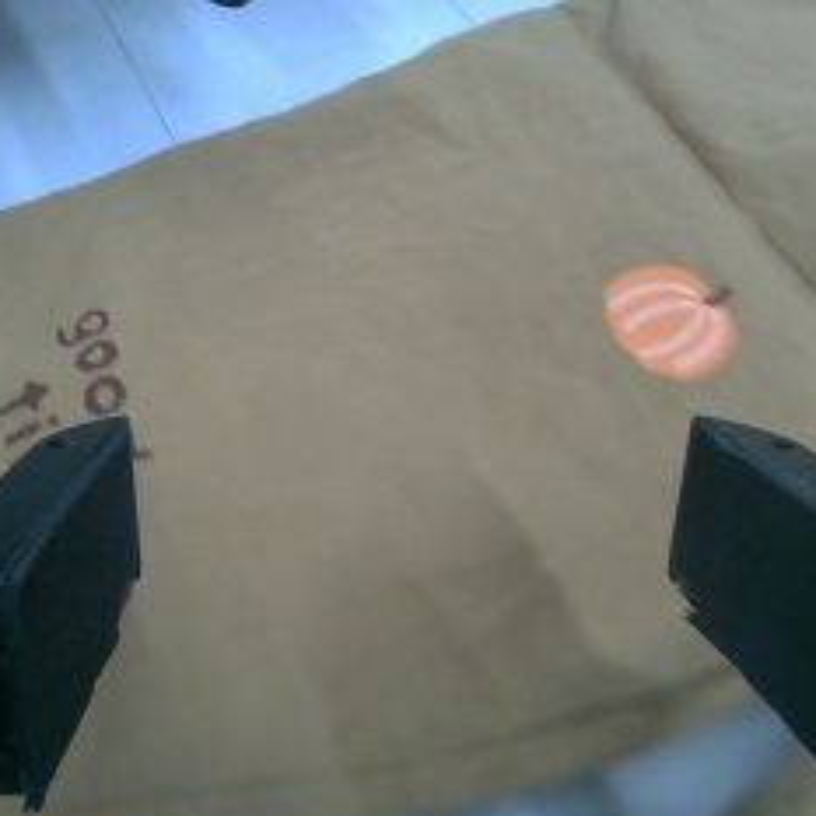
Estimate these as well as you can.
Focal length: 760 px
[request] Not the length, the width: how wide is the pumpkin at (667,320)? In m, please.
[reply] About 0.028 m.
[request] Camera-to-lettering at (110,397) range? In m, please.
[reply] About 0.163 m.
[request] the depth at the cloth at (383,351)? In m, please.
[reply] About 0.165 m.
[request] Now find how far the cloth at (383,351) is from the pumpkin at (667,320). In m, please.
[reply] About 0.061 m.
